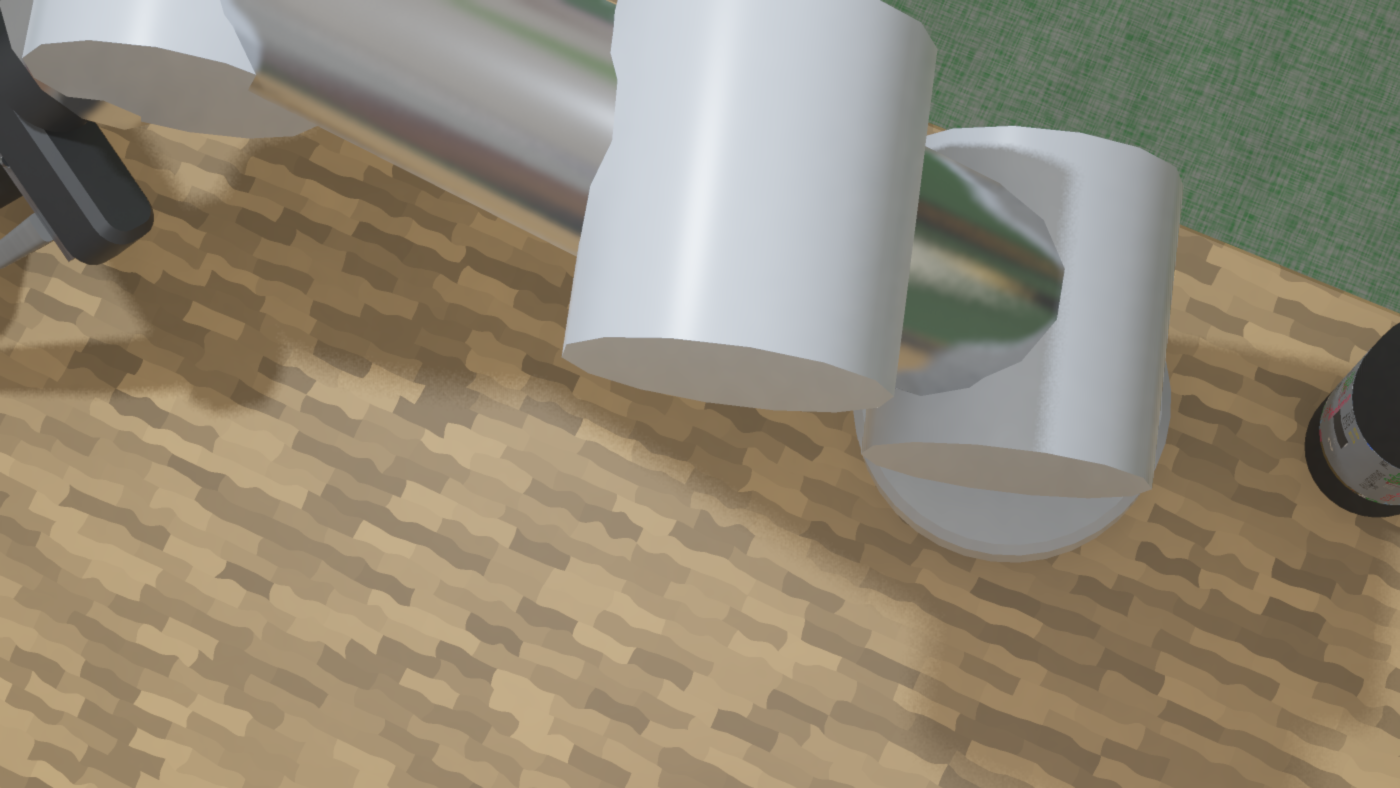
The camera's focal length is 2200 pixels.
Query: Find the depth of pixel 933,504.
A. 196 cm
B. 93 cm
C. 45 cm
Result: B. 93 cm
Query: How far is pixel 933,504 to pixel 617,374?
A. 15 cm
B. 27 cm
Result: B. 27 cm
Query: please estimate depth for pixel 1314,477
A. 172 cm
B. 314 cm
C. 570 cm
D. 95 cm
Result: D. 95 cm
Query: pixel 1070,118 vs pixel 902,504, which is further away
A. pixel 902,504
B. pixel 1070,118
Result: B. pixel 1070,118
Query: What's the straight distance from pixel 1014,541 over to pixel 1070,118?
A. 160 cm
B. 91 cm
Result: B. 91 cm
Query: What distance separates pixel 902,504 from pixel 1183,37?
A. 95 cm
B. 156 cm
C. 58 cm
D. 36 cm
Result: A. 95 cm
